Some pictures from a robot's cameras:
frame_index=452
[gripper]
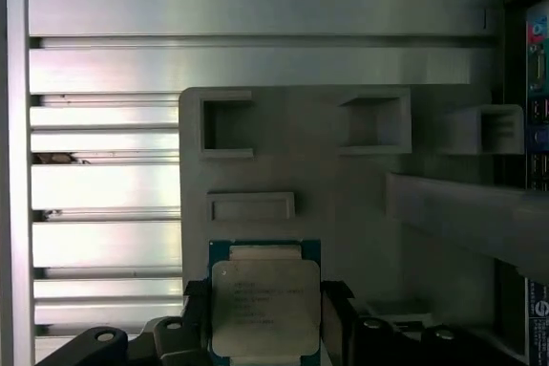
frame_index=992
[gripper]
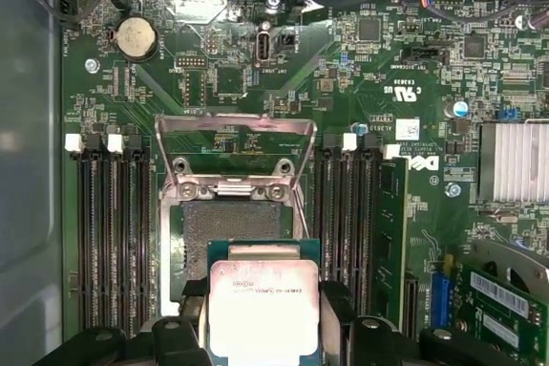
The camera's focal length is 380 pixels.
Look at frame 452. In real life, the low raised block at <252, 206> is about 5.5 cm long.
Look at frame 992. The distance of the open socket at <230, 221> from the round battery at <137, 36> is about 10.7 cm.
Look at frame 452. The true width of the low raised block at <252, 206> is 1.8 cm.
